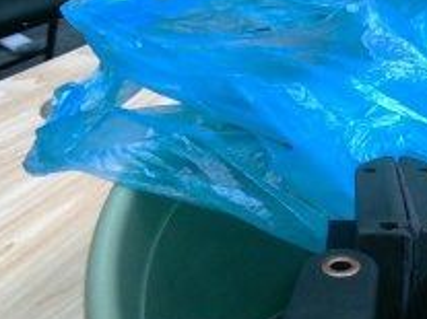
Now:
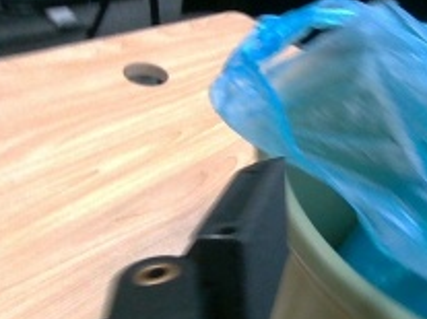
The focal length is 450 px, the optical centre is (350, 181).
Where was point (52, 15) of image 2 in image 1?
[7, 44]
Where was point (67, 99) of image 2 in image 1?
out of view
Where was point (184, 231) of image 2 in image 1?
hidden
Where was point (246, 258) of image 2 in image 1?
on the gripper
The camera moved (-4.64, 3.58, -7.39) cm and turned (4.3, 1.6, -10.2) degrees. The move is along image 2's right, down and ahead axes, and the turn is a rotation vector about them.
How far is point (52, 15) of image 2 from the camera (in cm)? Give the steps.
Same point in image 1: (7, 44)
Lens distortion: too large to triangulate
Depth by eye ≈ 149.7 cm
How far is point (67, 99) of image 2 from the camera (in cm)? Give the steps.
Same point in image 1: out of view, so can't triangulate
Depth by eye ≈ 45.9 cm
